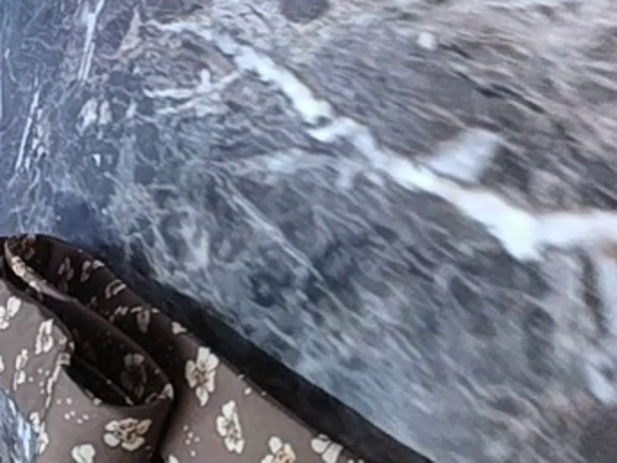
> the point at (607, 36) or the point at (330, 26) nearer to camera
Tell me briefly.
The point at (607, 36).
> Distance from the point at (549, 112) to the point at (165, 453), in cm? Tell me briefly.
Approximately 11.0 cm.
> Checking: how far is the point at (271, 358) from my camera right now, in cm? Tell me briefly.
Maybe 12.9 cm.
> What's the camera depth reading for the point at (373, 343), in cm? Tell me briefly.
Around 11.0 cm.
